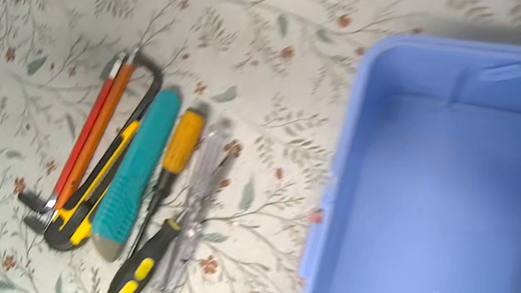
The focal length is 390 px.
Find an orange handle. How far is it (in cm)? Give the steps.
Location: (115, 92)
Edges: (60, 207), (131, 61)
Size in pixels = sqrt((131 - 60)^2 + (207 - 61)^2) = 162 px
Actual size: about 15.6 cm
Depth = focal length * actual size / size in pixels = 390 * 15.6 / 162 = 37.6 cm
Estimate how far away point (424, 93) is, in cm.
28.7
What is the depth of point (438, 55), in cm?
24.0
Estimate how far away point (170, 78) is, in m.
0.389
